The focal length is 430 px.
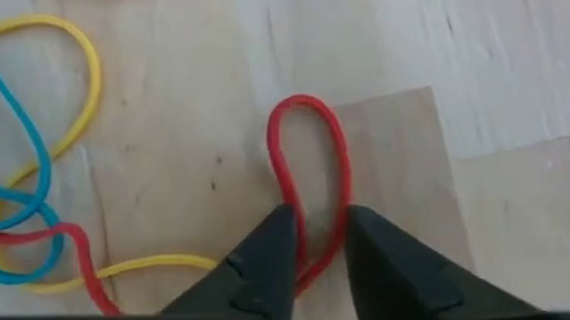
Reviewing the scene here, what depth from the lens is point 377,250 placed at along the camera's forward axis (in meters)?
0.074

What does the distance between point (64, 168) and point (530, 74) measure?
0.102 m

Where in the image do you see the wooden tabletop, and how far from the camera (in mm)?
(503, 38), 93 mm

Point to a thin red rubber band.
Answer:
[306,170]

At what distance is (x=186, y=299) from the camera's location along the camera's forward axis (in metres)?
0.062

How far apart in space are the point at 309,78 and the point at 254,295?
49 millimetres

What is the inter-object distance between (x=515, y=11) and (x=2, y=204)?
4.70 inches

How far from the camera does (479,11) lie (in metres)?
0.093

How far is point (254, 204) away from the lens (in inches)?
3.69

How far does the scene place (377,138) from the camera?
0.093 metres

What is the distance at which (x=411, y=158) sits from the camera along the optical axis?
94 millimetres

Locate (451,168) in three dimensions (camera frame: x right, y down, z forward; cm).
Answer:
(3.6, 0.2, 9.4)

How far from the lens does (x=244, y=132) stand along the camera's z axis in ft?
0.305

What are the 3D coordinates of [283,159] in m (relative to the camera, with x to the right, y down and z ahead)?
(0.000, 0.000, 0.093)

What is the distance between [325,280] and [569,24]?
0.076 metres

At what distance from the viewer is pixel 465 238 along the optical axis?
94mm
